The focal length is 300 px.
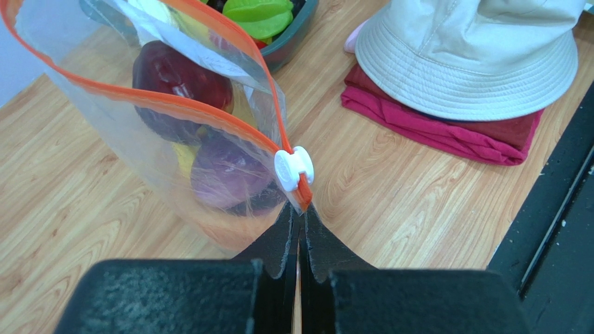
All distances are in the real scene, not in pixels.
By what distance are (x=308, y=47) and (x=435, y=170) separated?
26.0 cm

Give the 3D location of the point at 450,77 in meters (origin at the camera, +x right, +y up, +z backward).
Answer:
(0.164, 0.101, -0.329)

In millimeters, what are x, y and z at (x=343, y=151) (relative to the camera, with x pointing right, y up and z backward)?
(54, 23, -383)

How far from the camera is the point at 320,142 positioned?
0.393m

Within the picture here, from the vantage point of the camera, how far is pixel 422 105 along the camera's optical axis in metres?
0.347

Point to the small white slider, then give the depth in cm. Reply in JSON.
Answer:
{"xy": [293, 168], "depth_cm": 10.9}

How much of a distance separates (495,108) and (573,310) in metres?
0.214

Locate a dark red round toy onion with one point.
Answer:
[181,76]

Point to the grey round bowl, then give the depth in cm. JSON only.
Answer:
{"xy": [296, 31], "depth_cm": 37.7}

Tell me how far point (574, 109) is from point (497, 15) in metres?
0.168

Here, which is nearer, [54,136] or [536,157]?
[536,157]

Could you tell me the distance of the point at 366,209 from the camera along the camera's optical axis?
1.152 ft

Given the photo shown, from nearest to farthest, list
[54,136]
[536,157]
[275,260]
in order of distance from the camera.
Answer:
[275,260] < [536,157] < [54,136]

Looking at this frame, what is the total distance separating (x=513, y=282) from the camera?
30.4 cm

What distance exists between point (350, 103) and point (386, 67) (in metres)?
0.065

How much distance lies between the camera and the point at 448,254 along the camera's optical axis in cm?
32.1

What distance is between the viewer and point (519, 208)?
0.331m

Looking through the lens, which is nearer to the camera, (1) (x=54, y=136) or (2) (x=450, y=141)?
(2) (x=450, y=141)

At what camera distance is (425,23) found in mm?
336

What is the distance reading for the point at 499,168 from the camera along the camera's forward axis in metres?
0.350
